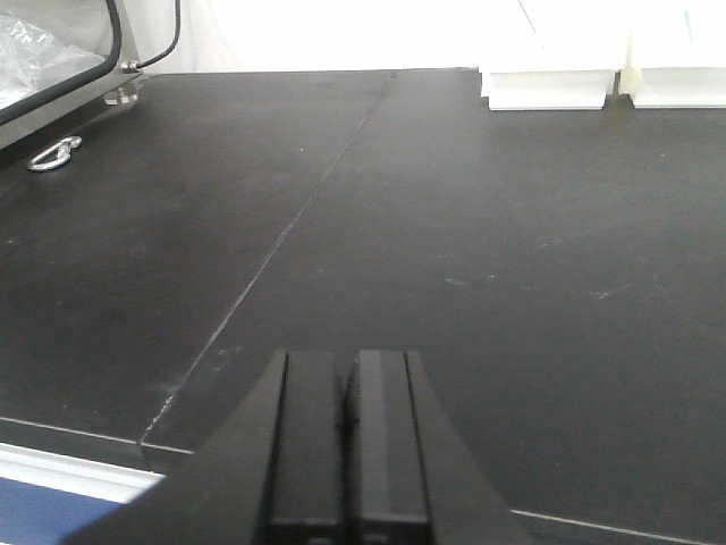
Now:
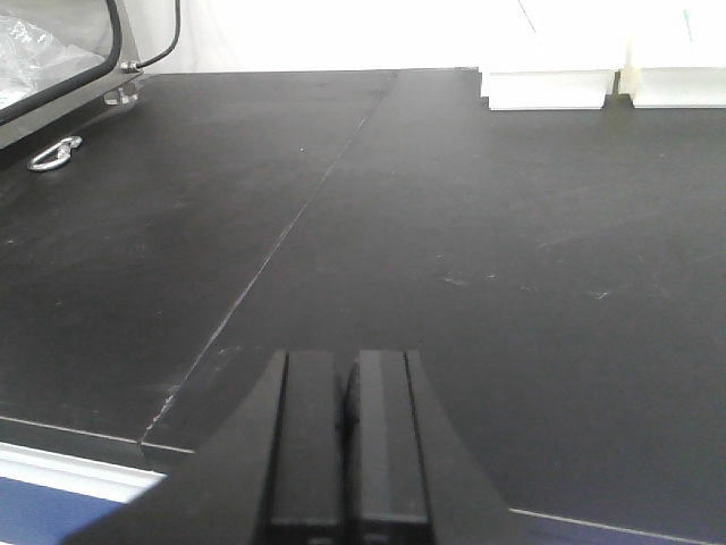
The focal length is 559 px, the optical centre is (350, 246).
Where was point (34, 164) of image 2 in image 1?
[34, 164]
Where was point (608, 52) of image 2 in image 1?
[609, 52]
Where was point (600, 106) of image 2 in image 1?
[601, 106]
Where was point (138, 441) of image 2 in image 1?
[138, 441]
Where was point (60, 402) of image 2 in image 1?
[59, 402]
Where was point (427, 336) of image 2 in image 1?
[427, 337]
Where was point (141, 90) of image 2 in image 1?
[141, 90]
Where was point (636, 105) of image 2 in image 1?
[637, 105]
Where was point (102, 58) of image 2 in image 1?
[102, 58]
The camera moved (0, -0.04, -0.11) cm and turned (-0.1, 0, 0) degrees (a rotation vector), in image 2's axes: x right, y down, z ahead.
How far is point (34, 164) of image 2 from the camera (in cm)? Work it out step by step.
In image 1: (34, 164)
Lens distortion: small
Corrected for the turn = (34, 164) rotated by (0.1, 0, 0) degrees = (34, 163)
Parallax in y = 163 - 164 = -1 px, too small to triangulate
Depth by eye ≈ 68.3 cm
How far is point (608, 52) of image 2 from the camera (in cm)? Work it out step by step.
In image 1: (609, 52)
Lens distortion: small
Corrected for the turn = (609, 52) rotated by (0.1, 0, 0) degrees = (609, 51)
Parallax in x = 609 - 608 = 1 px, too small to triangulate
Depth by eye ≈ 63.3 cm
